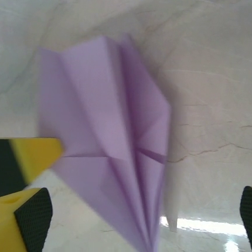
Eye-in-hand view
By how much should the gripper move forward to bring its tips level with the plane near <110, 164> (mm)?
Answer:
Approximately 86mm
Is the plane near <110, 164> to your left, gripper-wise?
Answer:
Yes
